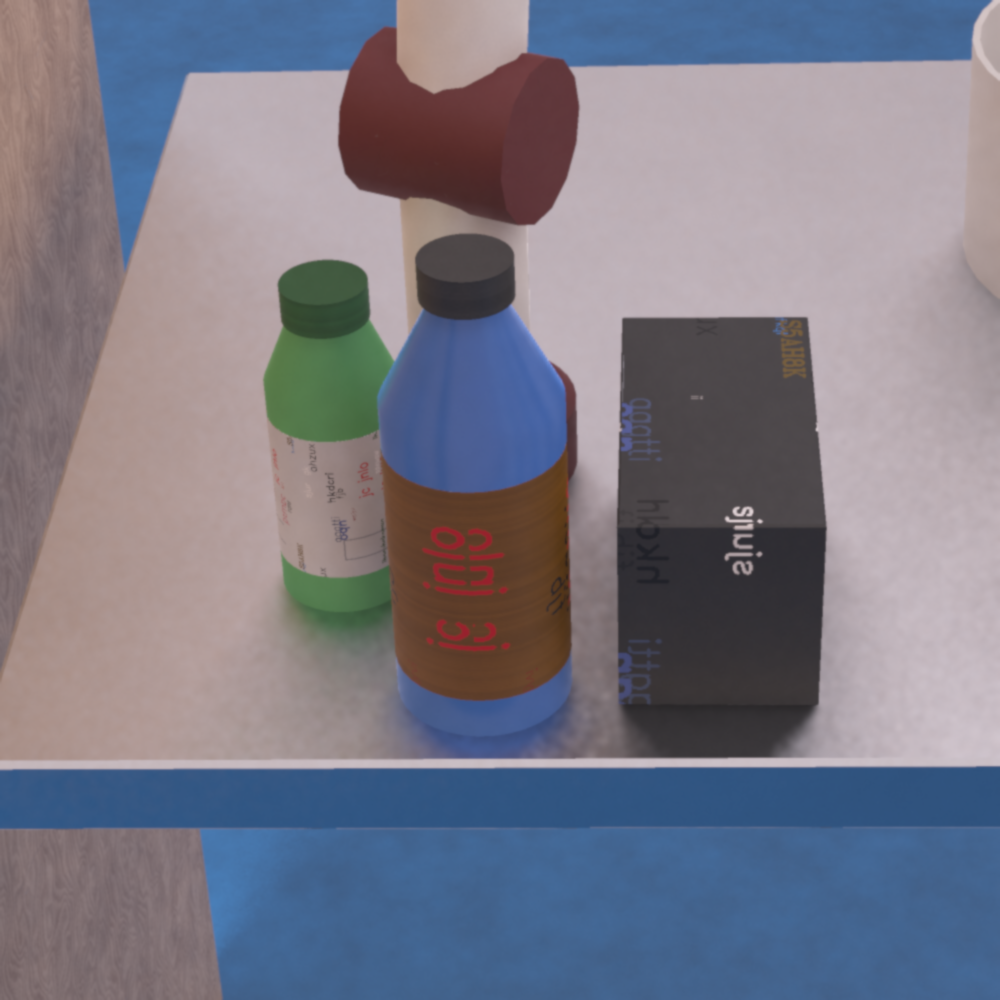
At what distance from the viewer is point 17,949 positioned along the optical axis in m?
1.099

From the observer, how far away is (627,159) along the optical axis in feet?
3.858

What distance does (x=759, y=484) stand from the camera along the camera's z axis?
0.828 metres

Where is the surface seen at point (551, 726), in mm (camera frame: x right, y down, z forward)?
(17, 74, 846)

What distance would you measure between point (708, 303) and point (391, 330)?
13.2 cm

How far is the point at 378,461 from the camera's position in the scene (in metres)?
0.872

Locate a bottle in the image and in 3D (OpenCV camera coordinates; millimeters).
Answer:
(476, 501), at (-7, 0, 790)

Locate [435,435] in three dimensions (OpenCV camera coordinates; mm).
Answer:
(-20, -20, 780)

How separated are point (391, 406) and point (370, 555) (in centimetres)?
11.1

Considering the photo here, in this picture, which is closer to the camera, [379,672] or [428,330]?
[428,330]

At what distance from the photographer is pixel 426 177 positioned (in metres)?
0.874

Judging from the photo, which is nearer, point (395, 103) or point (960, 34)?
point (395, 103)

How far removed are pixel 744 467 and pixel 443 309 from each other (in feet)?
0.414

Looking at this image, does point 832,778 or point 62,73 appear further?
point 62,73

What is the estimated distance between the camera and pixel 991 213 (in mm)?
1049

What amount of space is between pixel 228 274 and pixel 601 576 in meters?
0.272

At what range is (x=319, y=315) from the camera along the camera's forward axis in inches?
33.15

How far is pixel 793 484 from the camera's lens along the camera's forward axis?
0.827 metres
